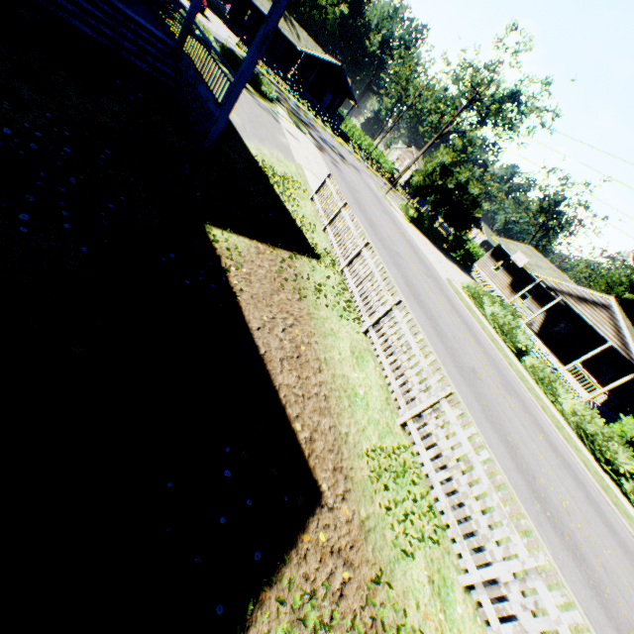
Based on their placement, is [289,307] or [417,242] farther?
[417,242]

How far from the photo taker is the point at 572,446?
560 inches

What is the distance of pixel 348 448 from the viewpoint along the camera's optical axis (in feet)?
16.3

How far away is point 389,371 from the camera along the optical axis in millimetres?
6992

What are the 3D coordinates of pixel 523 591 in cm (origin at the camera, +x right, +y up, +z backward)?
(345, -459, -529)

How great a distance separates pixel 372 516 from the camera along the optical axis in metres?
4.41

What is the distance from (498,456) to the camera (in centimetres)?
857

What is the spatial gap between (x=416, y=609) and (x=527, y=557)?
1623mm

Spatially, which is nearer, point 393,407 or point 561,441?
point 393,407

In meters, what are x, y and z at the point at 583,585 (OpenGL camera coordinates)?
(5.87, -5.91, -6.96)

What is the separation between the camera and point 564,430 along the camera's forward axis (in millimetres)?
15281

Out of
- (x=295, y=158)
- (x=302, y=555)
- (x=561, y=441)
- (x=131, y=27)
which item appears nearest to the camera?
(x=302, y=555)

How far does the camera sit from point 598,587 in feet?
24.1

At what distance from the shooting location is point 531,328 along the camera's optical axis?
103ft

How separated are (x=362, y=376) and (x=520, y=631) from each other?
414cm

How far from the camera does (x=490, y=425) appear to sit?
381 inches

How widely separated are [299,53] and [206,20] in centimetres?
1932

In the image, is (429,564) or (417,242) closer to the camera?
(429,564)

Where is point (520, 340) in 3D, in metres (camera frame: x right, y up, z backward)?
(12.64, -1.45, -19.69)

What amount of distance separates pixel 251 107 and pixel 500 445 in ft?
65.8

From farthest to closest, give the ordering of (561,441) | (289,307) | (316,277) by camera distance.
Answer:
(561,441)
(316,277)
(289,307)

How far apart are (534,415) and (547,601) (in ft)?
39.5

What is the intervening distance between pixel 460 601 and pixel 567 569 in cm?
461
